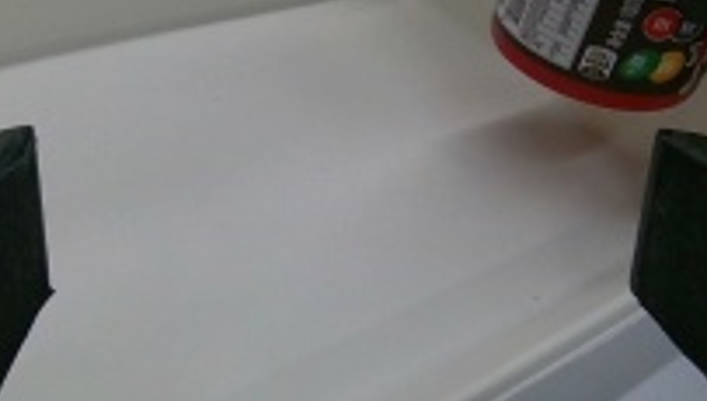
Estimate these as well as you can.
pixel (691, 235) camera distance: 9.5 cm
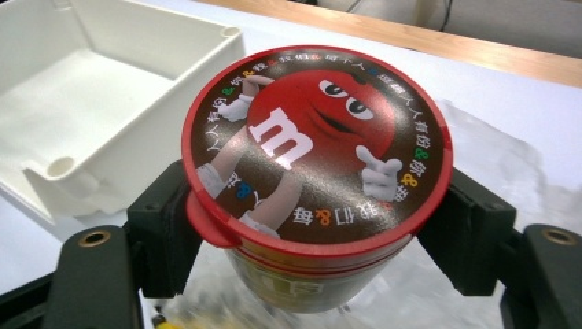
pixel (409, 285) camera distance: 19.4 cm
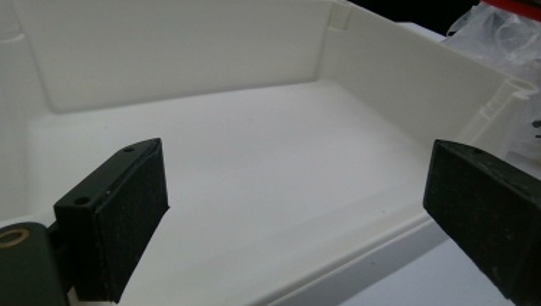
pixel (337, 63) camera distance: 32.7 cm
